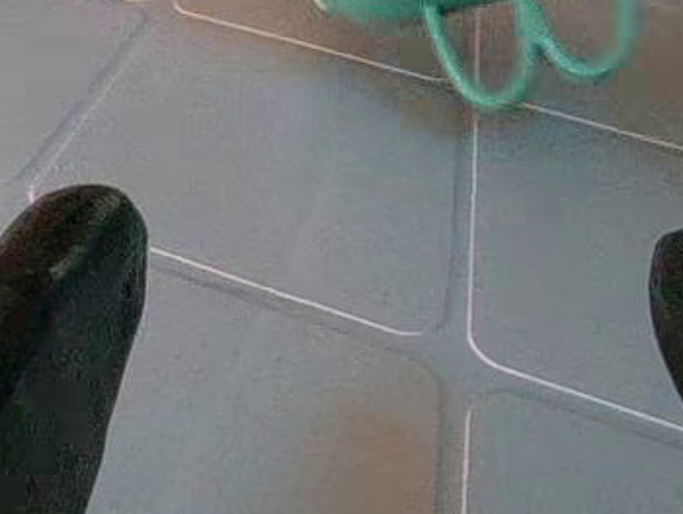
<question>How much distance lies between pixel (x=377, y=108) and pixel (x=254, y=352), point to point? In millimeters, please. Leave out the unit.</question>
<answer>99</answer>
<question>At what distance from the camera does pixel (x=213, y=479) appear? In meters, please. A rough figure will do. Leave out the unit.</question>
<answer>0.14</answer>
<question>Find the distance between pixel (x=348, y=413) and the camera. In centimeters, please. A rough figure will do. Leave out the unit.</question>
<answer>15</answer>
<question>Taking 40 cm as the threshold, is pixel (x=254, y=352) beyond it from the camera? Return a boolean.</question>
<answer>False</answer>
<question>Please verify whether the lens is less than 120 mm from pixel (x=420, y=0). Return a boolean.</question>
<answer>False</answer>
